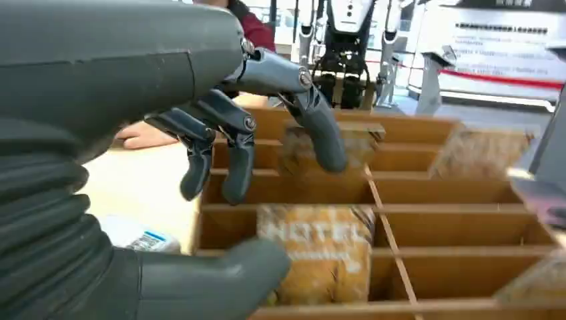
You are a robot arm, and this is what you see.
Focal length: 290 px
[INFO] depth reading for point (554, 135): 1.09 m
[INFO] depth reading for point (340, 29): 1.53 m
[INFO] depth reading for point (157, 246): 0.22 m
